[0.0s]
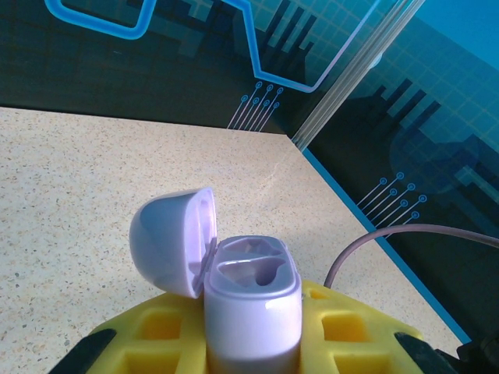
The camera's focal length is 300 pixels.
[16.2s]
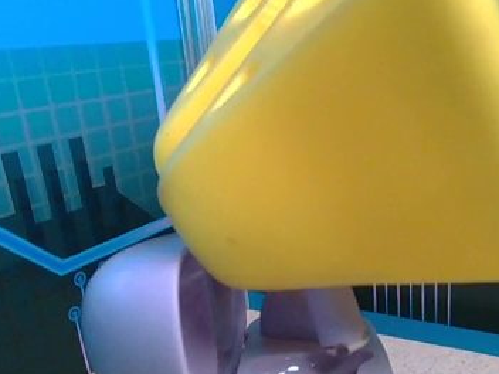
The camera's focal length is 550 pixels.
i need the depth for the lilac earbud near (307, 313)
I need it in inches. 2.8 inches
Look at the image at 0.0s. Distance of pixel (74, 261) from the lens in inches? 13.0 inches
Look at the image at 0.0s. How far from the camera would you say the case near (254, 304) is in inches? 2.1 inches
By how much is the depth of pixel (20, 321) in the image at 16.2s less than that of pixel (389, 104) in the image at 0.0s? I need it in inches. 4.1 inches
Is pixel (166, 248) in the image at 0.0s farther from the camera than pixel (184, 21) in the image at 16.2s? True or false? false
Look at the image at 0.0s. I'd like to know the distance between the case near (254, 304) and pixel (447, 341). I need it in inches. 27.9 inches
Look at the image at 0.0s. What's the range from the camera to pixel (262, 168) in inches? 26.8 inches
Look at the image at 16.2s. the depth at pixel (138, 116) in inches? 30.4 inches
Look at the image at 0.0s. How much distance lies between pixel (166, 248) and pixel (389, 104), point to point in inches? 31.7 inches
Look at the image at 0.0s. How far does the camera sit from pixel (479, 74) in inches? 24.3 inches
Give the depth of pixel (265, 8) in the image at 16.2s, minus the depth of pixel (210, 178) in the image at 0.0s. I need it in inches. -19.4 inches
